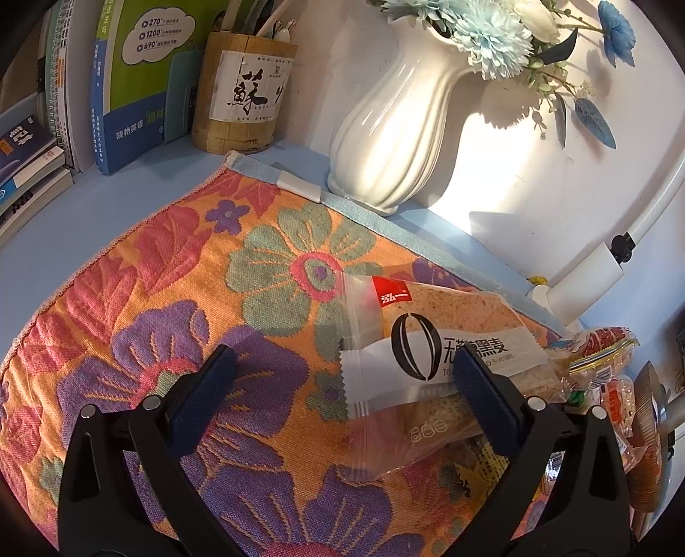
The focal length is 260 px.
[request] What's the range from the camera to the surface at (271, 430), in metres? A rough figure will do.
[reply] 0.09 metres.
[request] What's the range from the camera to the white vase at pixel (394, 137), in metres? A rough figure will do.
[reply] 0.17 metres.
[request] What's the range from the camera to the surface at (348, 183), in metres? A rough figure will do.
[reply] 0.21 metres.
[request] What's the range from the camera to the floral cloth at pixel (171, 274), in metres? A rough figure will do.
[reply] 0.12 metres.
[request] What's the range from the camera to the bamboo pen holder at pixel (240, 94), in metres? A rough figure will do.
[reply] 0.18 metres.
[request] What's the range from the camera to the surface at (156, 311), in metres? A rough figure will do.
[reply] 0.10 metres.
